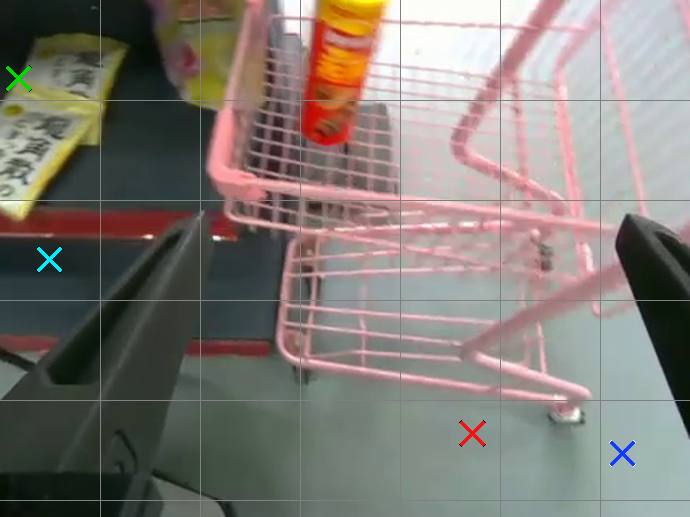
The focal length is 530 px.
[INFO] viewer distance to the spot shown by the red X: 1.14 metres
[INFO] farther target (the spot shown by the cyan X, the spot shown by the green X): the spot shown by the cyan X
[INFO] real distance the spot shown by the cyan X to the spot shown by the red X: 0.97 metres
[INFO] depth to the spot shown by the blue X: 1.13 metres
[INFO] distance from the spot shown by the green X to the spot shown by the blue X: 1.32 metres
